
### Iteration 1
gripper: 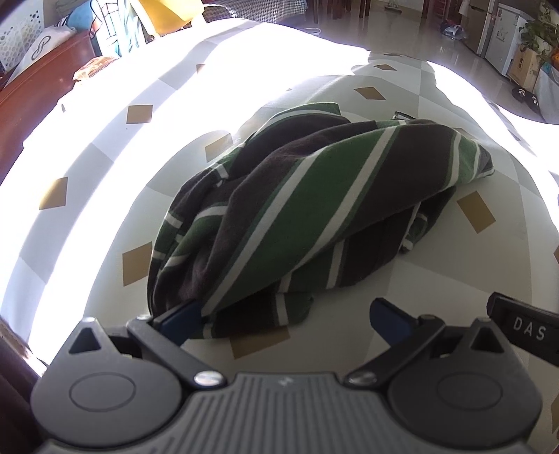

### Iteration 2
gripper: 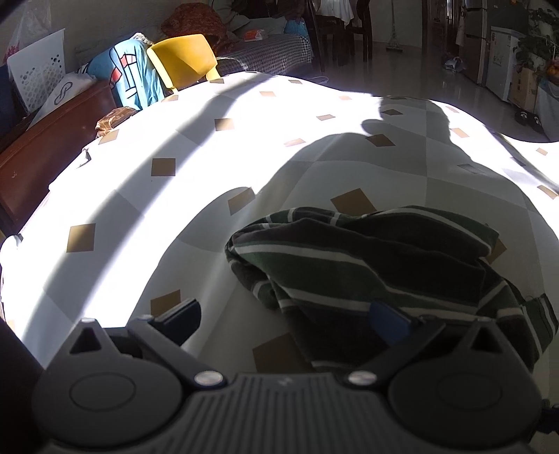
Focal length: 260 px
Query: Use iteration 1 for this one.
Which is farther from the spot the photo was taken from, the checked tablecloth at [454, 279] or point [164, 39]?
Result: Point [164, 39] is further.
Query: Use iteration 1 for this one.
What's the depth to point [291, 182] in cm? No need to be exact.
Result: The depth is 14 centimeters.
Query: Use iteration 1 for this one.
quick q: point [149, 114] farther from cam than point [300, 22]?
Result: No
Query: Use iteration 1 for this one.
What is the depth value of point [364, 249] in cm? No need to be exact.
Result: Its depth is about 17 centimeters.
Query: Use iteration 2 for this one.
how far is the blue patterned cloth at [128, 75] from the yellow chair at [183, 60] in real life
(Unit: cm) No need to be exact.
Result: Around 19 centimeters.
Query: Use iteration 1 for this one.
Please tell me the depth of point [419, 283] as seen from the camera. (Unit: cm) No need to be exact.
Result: Around 19 centimeters.
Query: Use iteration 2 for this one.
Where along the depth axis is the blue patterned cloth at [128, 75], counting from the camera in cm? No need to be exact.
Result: Roughly 50 centimeters.
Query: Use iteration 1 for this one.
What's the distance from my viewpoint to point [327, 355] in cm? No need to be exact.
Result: Looks like 17 centimeters.
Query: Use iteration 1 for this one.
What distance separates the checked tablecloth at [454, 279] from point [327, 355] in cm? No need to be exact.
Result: It's about 13 centimeters.
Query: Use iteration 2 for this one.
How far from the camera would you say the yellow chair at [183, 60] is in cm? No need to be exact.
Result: Somewhere near 62 centimeters.
